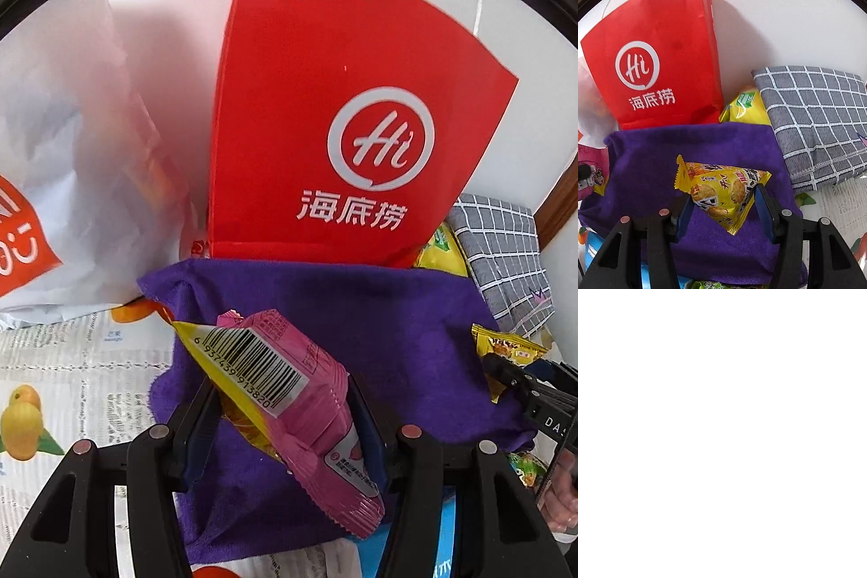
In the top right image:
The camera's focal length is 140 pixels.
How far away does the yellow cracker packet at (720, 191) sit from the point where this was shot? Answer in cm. 9.1
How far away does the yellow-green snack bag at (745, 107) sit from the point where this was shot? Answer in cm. 22.0
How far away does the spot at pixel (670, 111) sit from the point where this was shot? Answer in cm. 21.3
